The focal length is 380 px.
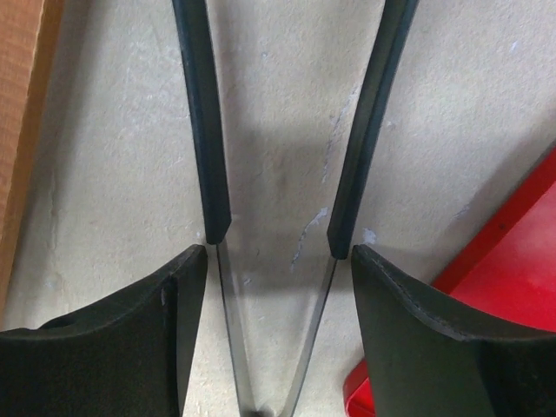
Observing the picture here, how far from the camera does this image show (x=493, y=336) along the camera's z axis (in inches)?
2.48

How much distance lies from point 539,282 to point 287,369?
11.3 centimetres

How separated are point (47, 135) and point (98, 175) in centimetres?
2.2

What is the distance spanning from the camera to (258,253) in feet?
0.501

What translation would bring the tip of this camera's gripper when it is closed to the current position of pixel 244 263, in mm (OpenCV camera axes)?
(-14, 5, 5)

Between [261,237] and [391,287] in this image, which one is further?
[261,237]

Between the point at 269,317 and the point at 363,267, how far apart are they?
0.184 feet

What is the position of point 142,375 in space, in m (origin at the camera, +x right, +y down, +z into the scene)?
(-0.029, 0.036, 0.080)

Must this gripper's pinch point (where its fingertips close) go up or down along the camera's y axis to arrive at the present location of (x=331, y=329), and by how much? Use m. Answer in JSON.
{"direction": "down", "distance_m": 0.035}

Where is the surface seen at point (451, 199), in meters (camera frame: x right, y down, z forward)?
(0.066, -0.003, 0.143)

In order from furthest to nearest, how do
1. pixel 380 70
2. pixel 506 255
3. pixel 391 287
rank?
pixel 506 255, pixel 380 70, pixel 391 287

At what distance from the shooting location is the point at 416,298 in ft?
0.298

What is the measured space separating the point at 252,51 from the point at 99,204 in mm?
82

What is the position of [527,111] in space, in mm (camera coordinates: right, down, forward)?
(88, -34, 131)

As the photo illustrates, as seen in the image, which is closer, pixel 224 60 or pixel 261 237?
pixel 224 60

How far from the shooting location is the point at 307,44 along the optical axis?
126 millimetres

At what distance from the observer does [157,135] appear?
13.8 centimetres

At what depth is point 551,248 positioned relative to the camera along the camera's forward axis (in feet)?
0.475

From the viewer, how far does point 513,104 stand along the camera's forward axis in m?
0.130

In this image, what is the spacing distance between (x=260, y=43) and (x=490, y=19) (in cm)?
7.6

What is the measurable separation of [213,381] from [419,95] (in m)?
0.152

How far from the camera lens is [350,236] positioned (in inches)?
5.64

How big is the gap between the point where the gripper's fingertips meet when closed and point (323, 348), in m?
0.053

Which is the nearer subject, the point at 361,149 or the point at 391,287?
the point at 391,287

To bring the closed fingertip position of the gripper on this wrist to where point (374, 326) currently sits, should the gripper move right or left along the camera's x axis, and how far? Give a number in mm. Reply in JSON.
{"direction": "right", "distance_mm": 28}

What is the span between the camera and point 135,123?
0.447ft

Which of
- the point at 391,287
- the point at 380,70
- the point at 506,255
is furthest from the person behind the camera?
the point at 506,255
